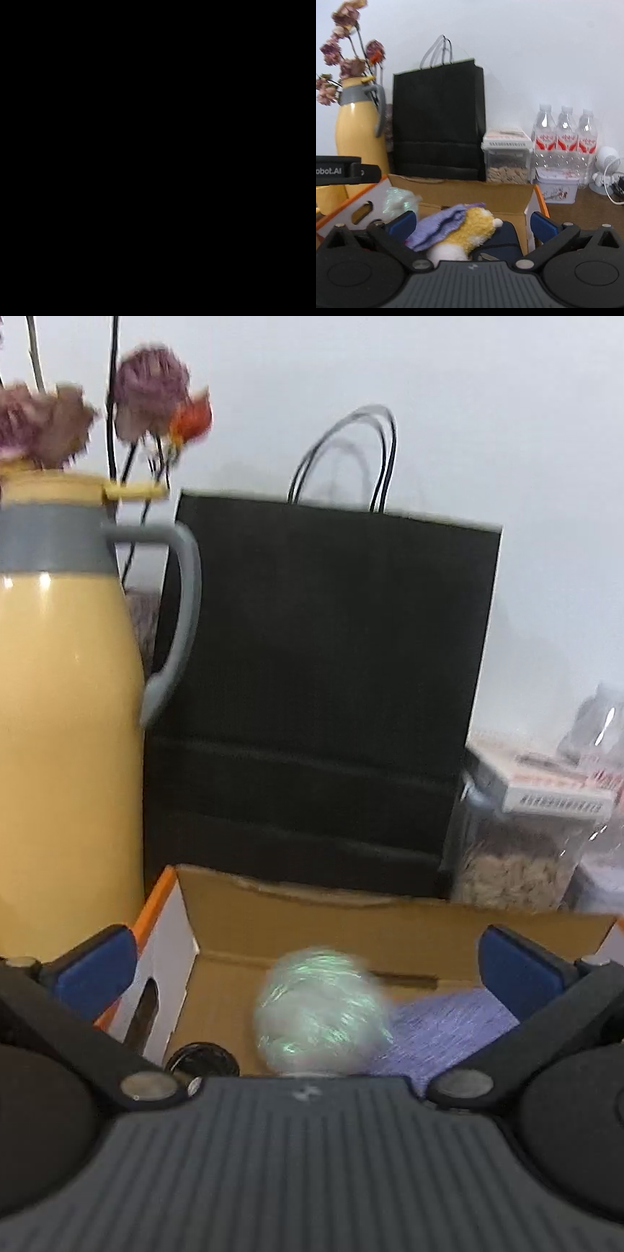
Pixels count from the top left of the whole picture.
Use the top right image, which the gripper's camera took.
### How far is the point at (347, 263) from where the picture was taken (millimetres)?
About 44 mm from the camera.

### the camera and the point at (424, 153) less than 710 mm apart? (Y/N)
Y

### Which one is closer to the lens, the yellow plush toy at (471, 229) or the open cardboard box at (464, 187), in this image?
It looks like the yellow plush toy is nearer.

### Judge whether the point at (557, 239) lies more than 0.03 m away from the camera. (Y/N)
Y

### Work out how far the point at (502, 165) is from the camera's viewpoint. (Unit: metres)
About 0.396 m from the camera.

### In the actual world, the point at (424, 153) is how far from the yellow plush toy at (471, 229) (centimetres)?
The distance is about 29.9 cm.

